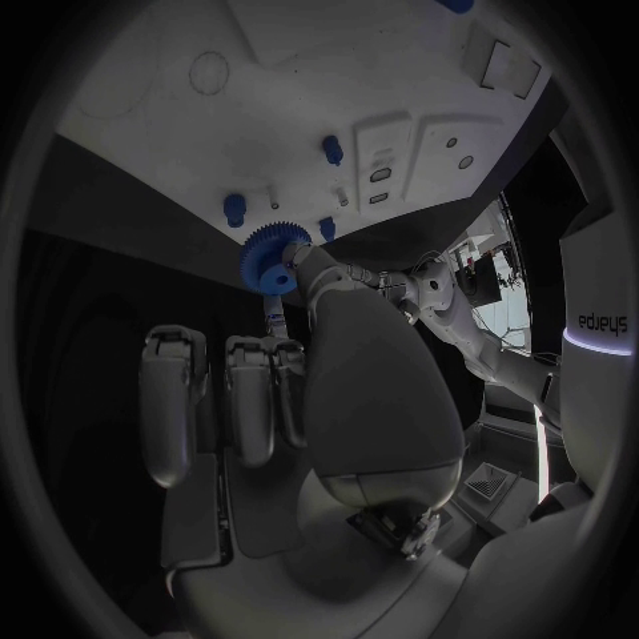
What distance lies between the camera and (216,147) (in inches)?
3.75

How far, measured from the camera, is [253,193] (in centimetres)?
15.2

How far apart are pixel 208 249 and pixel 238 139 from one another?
14.4cm

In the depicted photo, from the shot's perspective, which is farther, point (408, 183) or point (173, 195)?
point (408, 183)

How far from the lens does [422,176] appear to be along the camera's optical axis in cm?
16.9

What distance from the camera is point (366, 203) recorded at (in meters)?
0.203

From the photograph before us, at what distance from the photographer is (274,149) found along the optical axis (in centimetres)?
11.7

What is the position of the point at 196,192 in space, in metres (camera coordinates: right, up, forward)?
(-0.106, 0.090, 0.122)

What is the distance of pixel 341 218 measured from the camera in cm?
23.8

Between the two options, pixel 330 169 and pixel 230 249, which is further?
pixel 230 249

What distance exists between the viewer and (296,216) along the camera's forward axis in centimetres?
20.7

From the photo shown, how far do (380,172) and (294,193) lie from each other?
9.2 centimetres

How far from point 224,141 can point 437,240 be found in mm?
513

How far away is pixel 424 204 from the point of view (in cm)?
23.5

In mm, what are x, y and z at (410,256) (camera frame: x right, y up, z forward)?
(290, 153, 487)

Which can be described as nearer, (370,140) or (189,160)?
(189,160)

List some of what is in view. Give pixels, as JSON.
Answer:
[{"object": "gear", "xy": [273, 257]}]

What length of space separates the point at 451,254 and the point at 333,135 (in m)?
1.882
